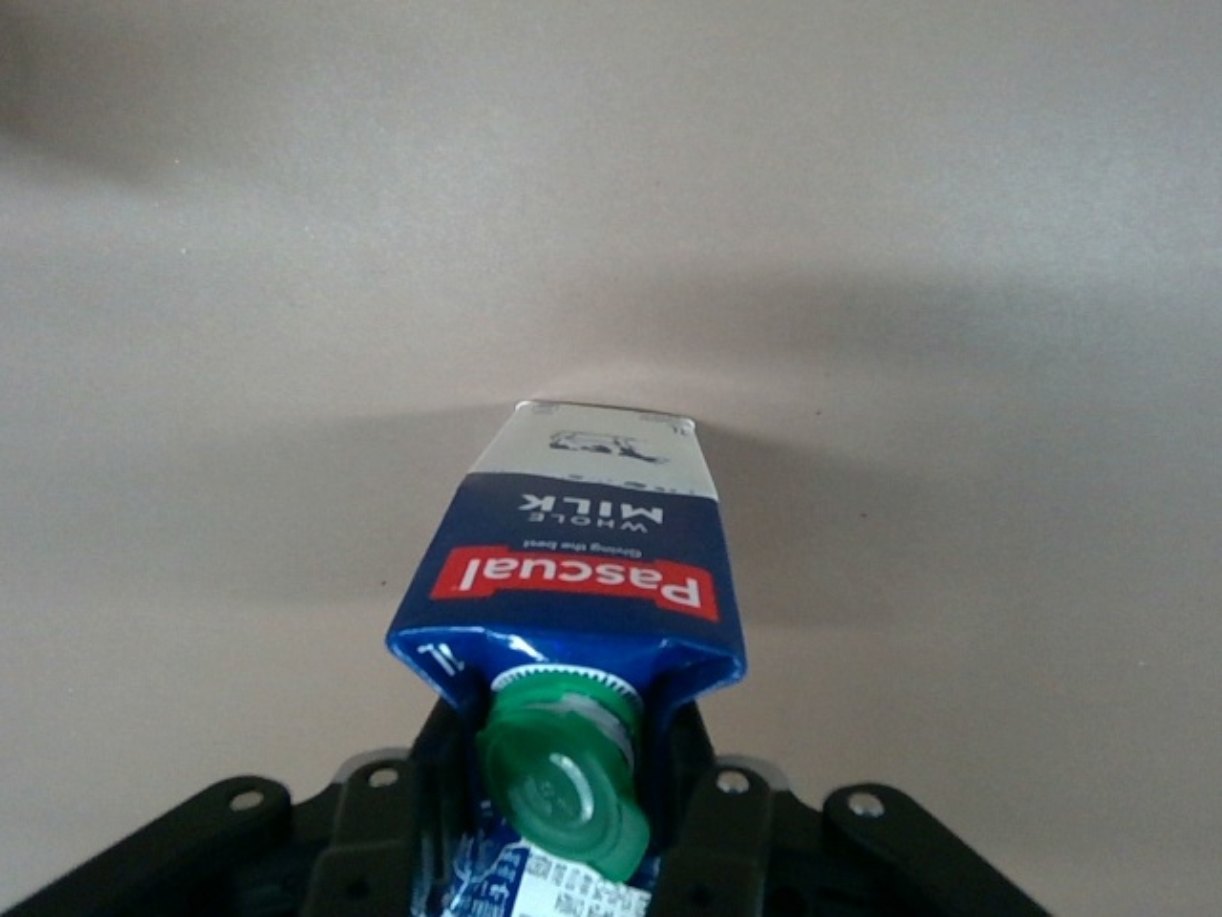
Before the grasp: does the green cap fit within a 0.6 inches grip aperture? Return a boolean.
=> False
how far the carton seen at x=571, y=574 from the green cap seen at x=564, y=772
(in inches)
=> About 1.6 inches.
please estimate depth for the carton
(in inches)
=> 5.9 inches from the camera.
